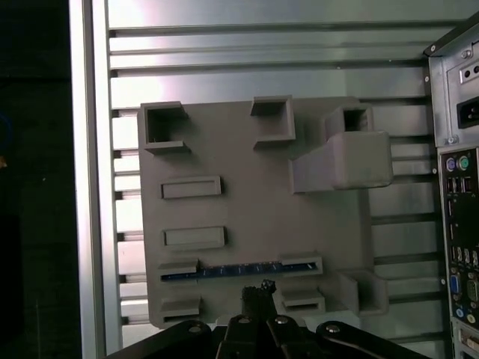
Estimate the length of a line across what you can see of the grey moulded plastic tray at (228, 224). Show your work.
Physical size ~ 21.5 cm
Opposite edges: (143, 216), (368, 204)
Apparent size = sqrt((368 - 143)**2 + (216 - 204)**2) = 225 px
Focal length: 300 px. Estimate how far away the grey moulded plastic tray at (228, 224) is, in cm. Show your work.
Distance = focal length * physical size / apparent size = 300 * 21.5 / 225 = 28.7 cm
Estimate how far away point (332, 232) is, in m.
0.28
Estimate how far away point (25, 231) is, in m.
1.03
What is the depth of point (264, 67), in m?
0.29
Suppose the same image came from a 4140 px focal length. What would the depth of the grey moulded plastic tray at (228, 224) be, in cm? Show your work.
Distance = focal length * physical size / apparent size = 4140 * 21.5 / 225 = 395.6 cm
